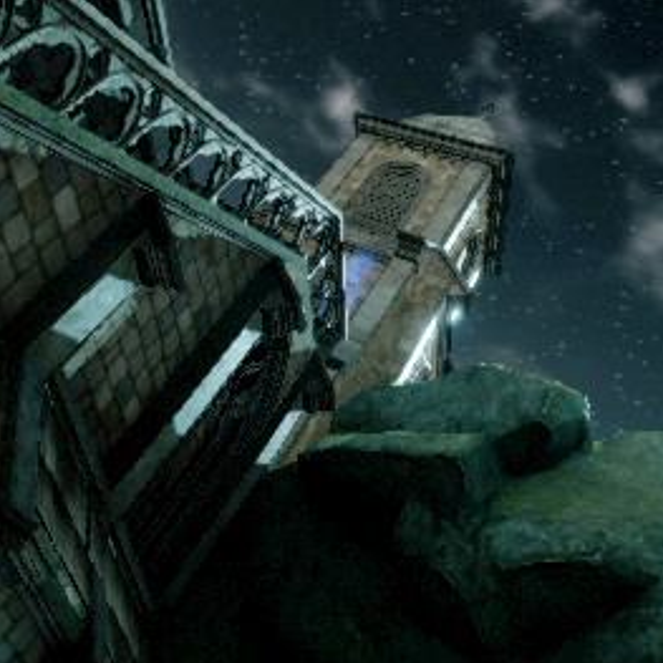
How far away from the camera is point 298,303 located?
12.6 metres

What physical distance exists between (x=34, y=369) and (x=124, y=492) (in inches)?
123

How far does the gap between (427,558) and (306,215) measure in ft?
18.4

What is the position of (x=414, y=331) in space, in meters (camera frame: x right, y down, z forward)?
(2.18, -0.20, 22.45)

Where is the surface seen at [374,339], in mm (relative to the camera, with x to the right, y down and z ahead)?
(1062, 11, 21729)

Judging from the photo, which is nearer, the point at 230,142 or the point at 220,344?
the point at 230,142

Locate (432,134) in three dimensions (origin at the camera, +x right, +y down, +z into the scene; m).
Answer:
(3.49, -6.96, 27.61)

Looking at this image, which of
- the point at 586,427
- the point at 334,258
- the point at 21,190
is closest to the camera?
the point at 21,190

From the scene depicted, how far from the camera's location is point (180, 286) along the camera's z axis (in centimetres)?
941

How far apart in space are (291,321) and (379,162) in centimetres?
1573

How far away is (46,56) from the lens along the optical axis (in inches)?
412

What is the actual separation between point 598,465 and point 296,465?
16.8 ft

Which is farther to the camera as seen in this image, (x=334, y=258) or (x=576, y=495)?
(x=334, y=258)

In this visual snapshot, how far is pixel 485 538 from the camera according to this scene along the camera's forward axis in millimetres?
11088

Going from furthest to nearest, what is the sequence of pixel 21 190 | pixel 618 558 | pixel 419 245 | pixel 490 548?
pixel 419 245, pixel 490 548, pixel 618 558, pixel 21 190

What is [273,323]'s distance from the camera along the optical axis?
12.8 meters

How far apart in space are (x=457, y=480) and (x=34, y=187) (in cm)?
669

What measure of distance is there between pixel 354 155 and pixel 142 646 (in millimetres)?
18760

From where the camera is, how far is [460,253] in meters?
26.3

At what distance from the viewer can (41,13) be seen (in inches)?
272

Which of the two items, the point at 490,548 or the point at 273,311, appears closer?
the point at 490,548

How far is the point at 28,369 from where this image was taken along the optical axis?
8123mm

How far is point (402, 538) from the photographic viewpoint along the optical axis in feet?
38.5
